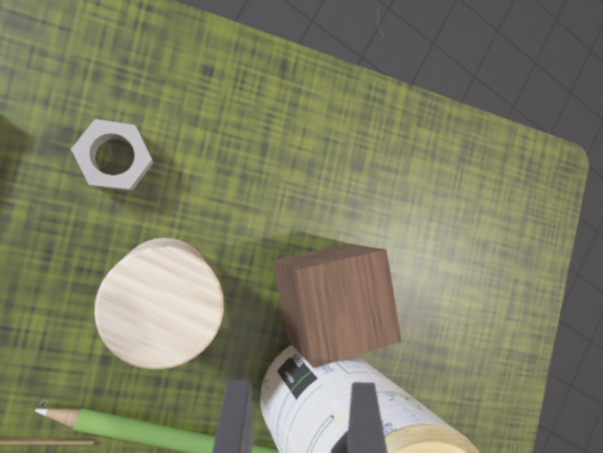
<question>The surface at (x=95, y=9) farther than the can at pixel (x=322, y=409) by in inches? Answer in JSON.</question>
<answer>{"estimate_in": 1.7}</answer>
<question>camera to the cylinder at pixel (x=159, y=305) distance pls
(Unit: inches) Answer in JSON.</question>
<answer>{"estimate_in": 6.8}</answer>
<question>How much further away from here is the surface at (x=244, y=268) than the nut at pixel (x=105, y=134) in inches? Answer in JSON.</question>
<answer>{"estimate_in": 1.5}</answer>
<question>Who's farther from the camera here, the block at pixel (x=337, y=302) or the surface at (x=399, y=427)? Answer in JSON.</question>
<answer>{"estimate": "block at pixel (x=337, y=302)"}</answer>
